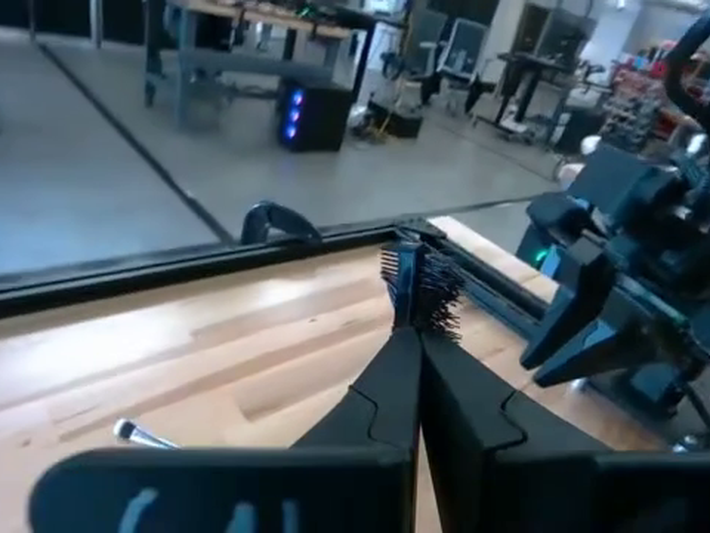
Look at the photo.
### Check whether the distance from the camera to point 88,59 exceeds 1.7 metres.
yep

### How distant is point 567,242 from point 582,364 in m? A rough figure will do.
around 0.1 metres

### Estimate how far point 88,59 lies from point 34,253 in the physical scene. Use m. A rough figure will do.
around 3.0 metres

